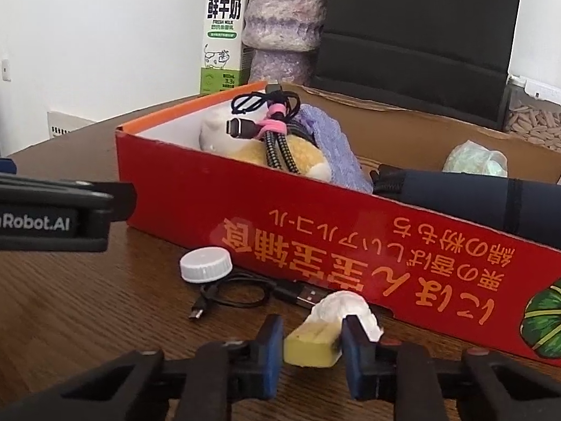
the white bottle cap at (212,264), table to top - 0.016 m
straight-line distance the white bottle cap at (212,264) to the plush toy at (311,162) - 0.095 m
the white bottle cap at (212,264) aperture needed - 0.029 m
